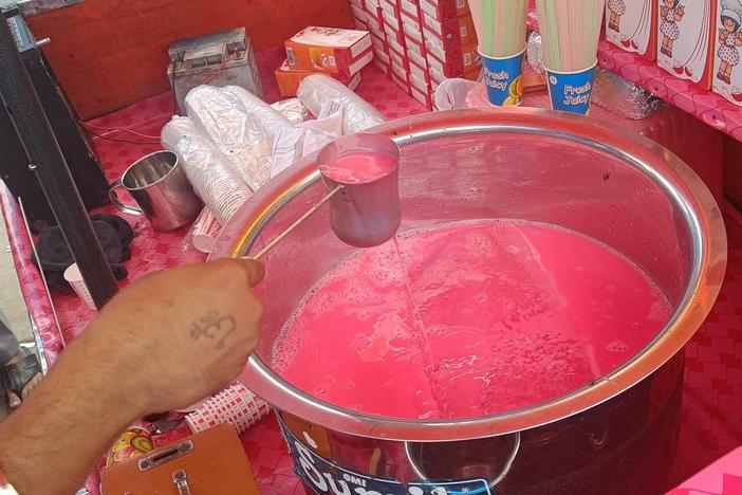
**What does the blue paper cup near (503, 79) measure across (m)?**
Approximately 0.07 m.

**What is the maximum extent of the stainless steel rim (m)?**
Approximately 0.50 m.

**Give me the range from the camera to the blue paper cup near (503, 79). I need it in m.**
Approximately 1.74 m.

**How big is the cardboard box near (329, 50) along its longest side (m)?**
Approximately 0.18 m.

